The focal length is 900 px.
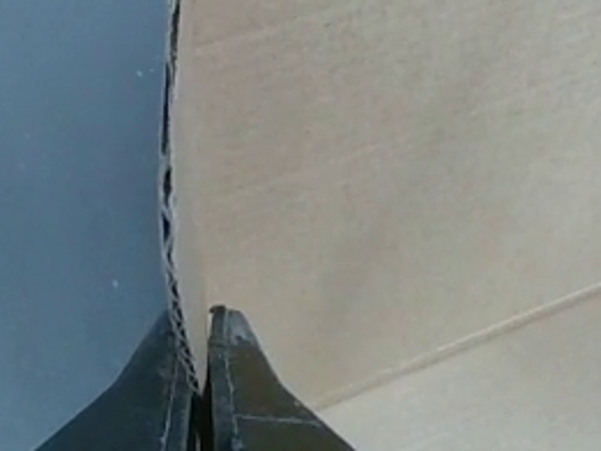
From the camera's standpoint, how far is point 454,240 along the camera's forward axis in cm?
23.7

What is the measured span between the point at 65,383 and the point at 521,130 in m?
0.17

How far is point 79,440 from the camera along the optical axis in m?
0.09

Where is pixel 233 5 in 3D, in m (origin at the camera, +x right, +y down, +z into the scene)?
(-0.010, -0.032, 0.130)

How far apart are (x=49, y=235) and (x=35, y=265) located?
12mm

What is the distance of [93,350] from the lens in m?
0.30

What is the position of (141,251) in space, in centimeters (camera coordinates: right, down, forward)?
(-5.7, 0.9, 31.7)

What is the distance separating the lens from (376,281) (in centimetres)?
23.7

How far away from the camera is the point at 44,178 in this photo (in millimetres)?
314

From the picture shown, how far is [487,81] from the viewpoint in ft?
0.59

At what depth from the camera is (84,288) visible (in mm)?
308

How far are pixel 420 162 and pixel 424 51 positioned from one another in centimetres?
3.7

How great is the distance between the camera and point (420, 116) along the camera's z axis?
0.18m

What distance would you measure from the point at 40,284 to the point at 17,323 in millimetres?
16

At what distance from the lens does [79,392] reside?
299 mm

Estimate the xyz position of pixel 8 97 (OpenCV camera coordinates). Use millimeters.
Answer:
(-106, -46, 317)

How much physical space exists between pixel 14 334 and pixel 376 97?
18.1 centimetres

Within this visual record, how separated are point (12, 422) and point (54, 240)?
0.06m
